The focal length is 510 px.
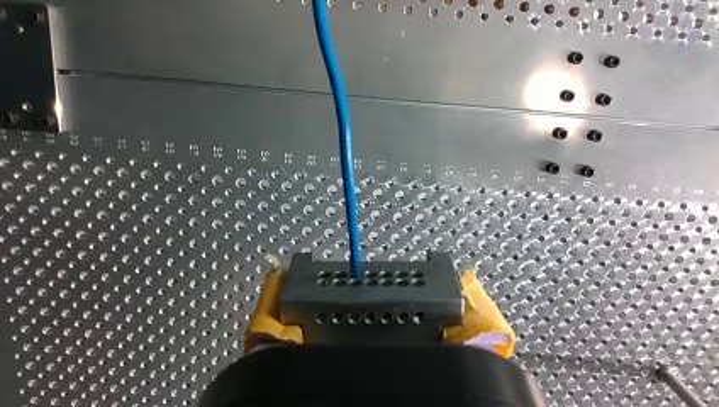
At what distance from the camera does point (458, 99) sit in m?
0.42

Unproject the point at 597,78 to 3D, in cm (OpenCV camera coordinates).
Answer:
(19.2, -11.3, 41.8)

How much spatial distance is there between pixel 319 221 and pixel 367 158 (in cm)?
7.2

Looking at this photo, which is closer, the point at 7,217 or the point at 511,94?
the point at 511,94

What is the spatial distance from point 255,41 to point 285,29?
26 millimetres

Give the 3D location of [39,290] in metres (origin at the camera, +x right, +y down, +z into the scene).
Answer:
(-0.298, 0.068, 0.475)

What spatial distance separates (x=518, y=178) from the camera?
44.3cm

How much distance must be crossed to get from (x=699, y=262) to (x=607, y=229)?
9.6cm

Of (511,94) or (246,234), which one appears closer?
(511,94)

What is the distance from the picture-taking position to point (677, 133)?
432 millimetres

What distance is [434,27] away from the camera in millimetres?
405

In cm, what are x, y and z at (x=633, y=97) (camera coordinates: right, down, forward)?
(22.4, -9.9, 42.2)

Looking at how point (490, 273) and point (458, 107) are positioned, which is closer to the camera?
point (458, 107)

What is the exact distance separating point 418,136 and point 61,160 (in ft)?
1.00

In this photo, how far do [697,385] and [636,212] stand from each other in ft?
0.67

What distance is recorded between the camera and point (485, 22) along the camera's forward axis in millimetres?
404

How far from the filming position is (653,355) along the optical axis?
1.639 feet

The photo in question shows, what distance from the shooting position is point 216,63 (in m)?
0.41

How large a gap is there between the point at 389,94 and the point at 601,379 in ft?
1.14

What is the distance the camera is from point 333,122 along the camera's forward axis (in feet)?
1.41

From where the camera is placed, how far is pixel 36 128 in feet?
1.39
